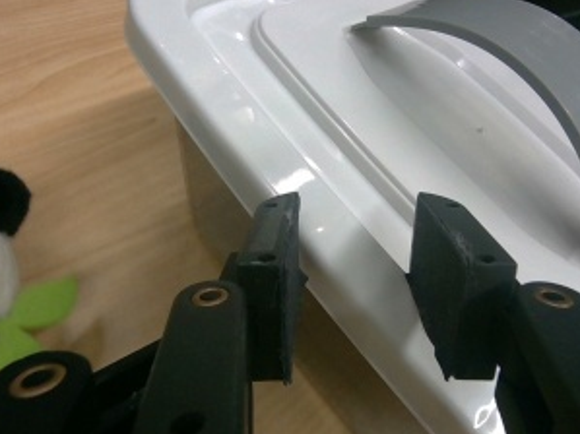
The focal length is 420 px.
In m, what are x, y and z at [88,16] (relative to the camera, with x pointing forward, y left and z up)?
(0.326, 0.151, 0.151)

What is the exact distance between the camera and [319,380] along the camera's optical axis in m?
0.22

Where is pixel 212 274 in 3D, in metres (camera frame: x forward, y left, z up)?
(0.238, 0.043, -0.032)

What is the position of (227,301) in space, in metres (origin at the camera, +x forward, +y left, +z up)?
(0.071, 0.010, -0.014)

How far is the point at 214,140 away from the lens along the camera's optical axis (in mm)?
135

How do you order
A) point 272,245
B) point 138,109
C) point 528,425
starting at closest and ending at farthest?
point 528,425 < point 272,245 < point 138,109

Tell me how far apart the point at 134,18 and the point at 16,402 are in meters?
0.15

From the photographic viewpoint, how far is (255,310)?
7.8 centimetres

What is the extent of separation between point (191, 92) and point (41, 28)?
240 mm

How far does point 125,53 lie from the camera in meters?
0.31

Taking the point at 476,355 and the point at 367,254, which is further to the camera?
the point at 367,254

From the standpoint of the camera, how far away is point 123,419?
0.204 ft

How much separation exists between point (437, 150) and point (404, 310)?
0.10 meters

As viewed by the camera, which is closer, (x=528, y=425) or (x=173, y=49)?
(x=528, y=425)

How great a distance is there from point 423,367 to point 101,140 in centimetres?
24.4

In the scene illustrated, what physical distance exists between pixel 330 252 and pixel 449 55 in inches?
6.05

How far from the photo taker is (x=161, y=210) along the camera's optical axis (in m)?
0.25

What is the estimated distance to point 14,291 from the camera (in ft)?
0.56

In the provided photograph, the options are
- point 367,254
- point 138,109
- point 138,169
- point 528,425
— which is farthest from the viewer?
point 138,109

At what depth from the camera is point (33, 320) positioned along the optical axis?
167 mm

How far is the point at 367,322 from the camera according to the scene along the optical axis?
0.10 metres
